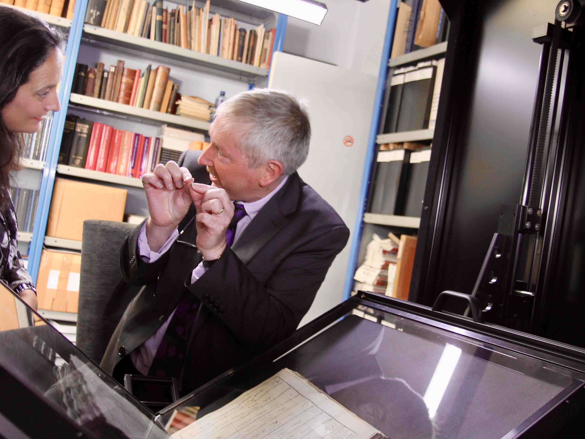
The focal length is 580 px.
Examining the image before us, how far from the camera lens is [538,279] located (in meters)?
1.22

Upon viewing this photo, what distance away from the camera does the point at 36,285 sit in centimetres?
329

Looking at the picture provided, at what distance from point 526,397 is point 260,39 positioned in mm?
3469

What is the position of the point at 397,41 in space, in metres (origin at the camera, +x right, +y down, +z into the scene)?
(0.58, -0.98, 3.21)

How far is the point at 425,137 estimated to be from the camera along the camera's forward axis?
112 inches

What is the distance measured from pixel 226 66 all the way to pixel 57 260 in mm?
1544

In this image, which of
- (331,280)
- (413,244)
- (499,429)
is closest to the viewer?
(499,429)

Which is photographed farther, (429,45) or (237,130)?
(429,45)

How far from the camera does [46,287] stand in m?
3.30

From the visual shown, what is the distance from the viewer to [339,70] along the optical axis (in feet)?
11.4

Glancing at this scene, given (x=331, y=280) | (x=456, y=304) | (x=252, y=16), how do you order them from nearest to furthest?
(x=456, y=304)
(x=331, y=280)
(x=252, y=16)

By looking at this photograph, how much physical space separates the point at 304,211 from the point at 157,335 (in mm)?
502

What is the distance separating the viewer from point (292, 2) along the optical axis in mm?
2393

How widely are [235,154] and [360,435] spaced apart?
105cm

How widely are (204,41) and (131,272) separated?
2.57 metres

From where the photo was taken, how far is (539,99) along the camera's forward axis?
1.25 metres

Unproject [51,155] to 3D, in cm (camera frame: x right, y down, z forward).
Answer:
(-135, -36, 326)

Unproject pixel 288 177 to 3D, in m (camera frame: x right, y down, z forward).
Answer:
(-0.01, -0.12, 1.69)

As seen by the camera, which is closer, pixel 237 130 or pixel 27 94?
pixel 27 94

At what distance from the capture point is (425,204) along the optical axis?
1.61m

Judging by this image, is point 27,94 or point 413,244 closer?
point 27,94

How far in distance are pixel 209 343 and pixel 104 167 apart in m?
2.35

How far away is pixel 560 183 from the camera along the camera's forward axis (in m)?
1.24
